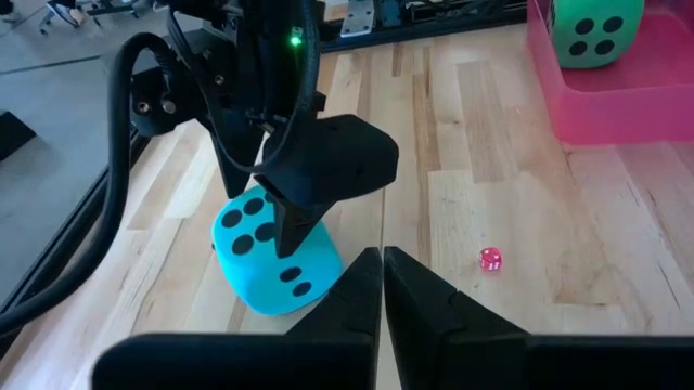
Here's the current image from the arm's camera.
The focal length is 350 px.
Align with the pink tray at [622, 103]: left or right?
Right.
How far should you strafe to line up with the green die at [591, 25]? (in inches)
Right by 9.8 inches.
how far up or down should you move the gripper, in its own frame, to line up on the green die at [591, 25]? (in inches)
Up by 4.0 inches.
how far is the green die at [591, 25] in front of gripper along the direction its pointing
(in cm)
Approx. 31.9 centimetres.
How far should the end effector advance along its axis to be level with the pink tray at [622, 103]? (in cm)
Approx. 21.2 centimetres.
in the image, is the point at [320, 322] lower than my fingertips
Yes.
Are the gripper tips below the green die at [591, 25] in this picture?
Yes.
